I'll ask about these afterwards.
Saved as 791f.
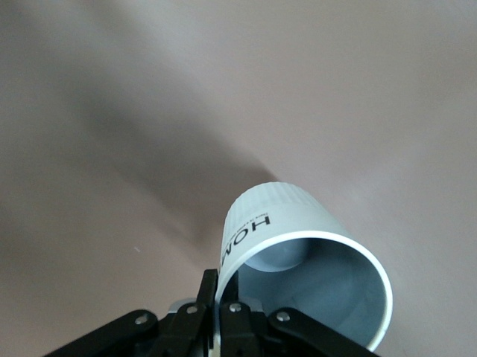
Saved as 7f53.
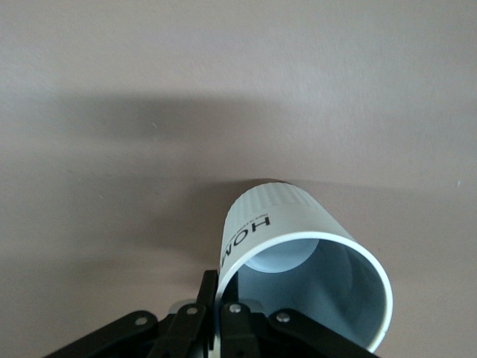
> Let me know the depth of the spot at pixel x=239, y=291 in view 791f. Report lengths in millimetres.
203 millimetres.
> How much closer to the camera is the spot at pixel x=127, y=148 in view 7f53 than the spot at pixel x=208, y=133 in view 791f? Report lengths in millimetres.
61 millimetres.
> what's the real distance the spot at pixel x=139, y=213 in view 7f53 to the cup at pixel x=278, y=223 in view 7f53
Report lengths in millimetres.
130 millimetres.
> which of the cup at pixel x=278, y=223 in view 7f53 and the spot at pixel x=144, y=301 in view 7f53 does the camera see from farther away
The spot at pixel x=144, y=301 in view 7f53.
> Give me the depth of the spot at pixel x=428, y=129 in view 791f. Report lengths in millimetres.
265 millimetres.
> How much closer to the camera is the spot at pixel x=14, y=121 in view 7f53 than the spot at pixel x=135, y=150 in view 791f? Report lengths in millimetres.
69 millimetres.
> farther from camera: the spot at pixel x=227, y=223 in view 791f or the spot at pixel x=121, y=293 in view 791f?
The spot at pixel x=121, y=293 in view 791f.
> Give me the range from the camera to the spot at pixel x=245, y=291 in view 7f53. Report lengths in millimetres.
205 millimetres.
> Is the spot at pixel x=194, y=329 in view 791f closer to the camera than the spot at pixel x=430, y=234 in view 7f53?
Yes.
